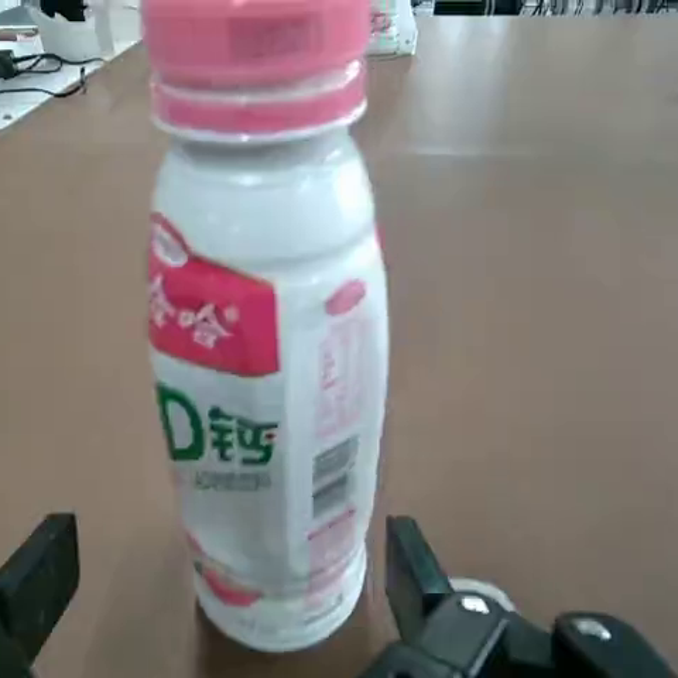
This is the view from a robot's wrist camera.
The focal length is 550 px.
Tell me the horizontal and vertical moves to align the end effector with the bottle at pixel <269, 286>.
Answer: 1.0 cm right, then 6.8 cm up
